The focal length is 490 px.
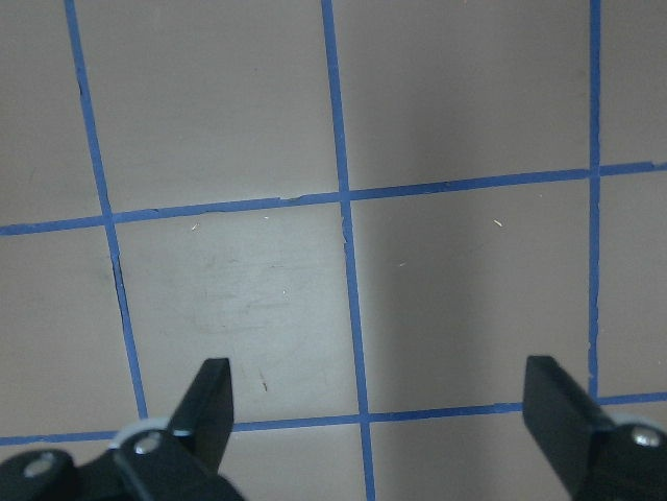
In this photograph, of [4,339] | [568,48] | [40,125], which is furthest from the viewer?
[4,339]

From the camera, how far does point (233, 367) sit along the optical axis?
0.52 meters

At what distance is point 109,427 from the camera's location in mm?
537

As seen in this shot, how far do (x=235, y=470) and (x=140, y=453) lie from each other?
1.632 feet

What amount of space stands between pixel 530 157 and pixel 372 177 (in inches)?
6.00

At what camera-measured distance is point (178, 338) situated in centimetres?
51.5

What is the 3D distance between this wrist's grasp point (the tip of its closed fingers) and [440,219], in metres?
0.34

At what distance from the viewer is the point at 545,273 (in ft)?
1.60

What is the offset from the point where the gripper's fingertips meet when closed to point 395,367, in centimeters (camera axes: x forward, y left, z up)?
(35.3, -4.5, -8.6)

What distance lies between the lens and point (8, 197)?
493 mm

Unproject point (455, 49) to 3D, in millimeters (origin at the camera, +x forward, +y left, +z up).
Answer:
(451, -105, 185)

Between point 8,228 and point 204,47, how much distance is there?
27.4cm

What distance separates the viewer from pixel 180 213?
490mm

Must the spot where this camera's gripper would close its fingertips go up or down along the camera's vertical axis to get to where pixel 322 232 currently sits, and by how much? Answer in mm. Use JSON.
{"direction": "up", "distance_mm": 56}

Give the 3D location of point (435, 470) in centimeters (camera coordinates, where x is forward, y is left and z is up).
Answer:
(53.2, -10.2, -24.1)

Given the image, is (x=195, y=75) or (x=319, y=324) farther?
(x=319, y=324)

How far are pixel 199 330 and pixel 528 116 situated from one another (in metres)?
0.39

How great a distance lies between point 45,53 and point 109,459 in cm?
49.1

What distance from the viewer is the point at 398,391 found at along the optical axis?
1.695 ft

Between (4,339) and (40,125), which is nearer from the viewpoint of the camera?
(40,125)

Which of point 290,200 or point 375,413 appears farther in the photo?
point 375,413

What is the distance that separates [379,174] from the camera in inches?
18.71

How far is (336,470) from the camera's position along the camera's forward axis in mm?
537

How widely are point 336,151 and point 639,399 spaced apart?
1.333 feet

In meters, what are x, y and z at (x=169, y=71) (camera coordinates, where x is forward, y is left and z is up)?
(0.464, 0.165, 0.169)

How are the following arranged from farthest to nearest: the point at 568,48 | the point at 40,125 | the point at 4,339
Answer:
the point at 4,339
the point at 40,125
the point at 568,48

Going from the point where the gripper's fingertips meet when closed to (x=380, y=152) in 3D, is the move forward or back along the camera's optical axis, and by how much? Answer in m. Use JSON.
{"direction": "forward", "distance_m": 0.312}
